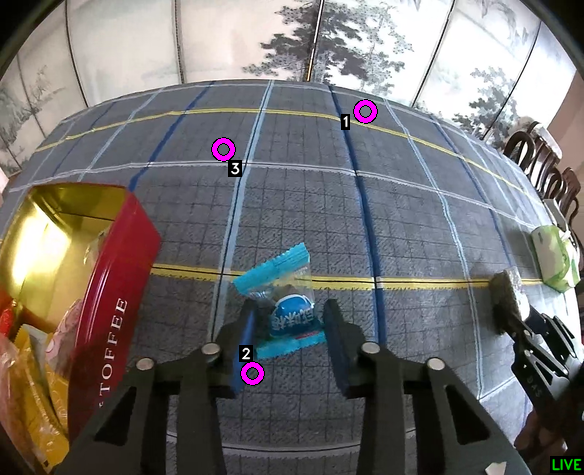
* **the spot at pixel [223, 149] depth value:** 0.199 m
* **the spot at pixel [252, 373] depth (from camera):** 0.112 m
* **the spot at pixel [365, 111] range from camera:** 0.280 m
